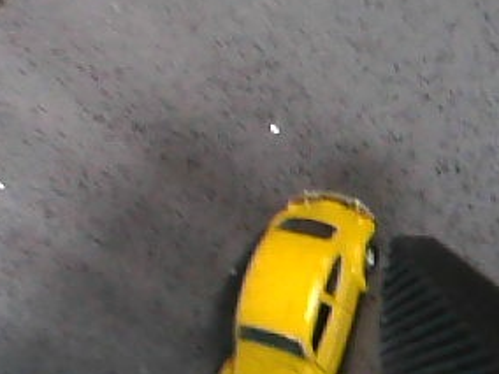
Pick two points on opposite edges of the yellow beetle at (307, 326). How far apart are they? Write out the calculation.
True span: about 5.0 cm
Edge pixels: (238, 308), (348, 337)
Apparent span = sqrt((348 - 238)^2 + (337 - 308)^2) = 114 px
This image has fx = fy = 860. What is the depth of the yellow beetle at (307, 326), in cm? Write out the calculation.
Depth = focal length * true span / apparent span = 860 * 5.0 / 114 = 37.7 cm
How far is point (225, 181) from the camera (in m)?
0.461
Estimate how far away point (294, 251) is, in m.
0.377
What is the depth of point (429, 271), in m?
0.099
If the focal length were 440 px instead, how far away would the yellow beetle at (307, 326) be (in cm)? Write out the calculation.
Depth = focal length * true span / apparent span = 440 * 5.0 / 114 = 19.3 cm
